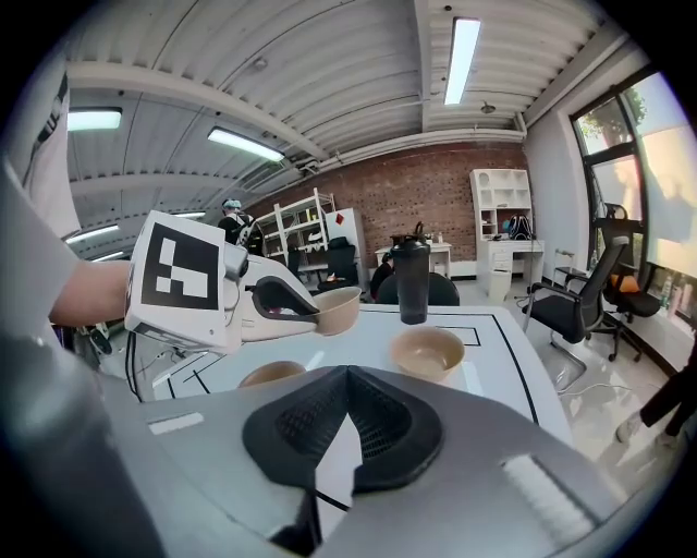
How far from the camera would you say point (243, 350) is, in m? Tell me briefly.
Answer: From the lens, point (243, 350) is about 0.385 m away.
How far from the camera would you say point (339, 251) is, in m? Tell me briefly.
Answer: From the lens, point (339, 251) is about 2.631 m away.
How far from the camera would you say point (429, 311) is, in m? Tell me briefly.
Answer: From the lens, point (429, 311) is about 0.423 m away.
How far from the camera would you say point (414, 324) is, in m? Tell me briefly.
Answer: From the lens, point (414, 324) is about 0.381 m away.
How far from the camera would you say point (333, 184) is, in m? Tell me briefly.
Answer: From the lens, point (333, 184) is about 3.158 m away.
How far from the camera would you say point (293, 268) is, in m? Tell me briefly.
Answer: From the lens, point (293, 268) is about 2.845 m away.
